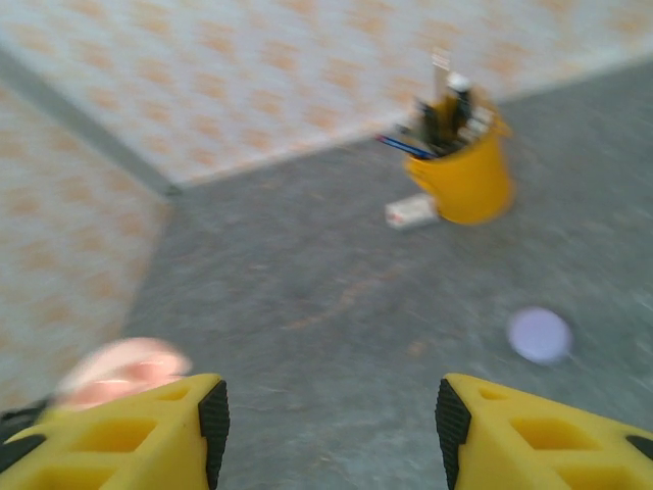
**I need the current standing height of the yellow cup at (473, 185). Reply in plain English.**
Its top is 11.0 cm up.

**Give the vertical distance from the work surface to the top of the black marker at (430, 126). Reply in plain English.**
It reaches 12.4 cm.

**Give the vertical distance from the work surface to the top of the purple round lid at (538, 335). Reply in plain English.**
Its top is 2.0 cm up.

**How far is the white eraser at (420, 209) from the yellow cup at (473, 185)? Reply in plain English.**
Best guess: 9.2 cm.

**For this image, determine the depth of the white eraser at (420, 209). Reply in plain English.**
Approximately 49.7 cm.

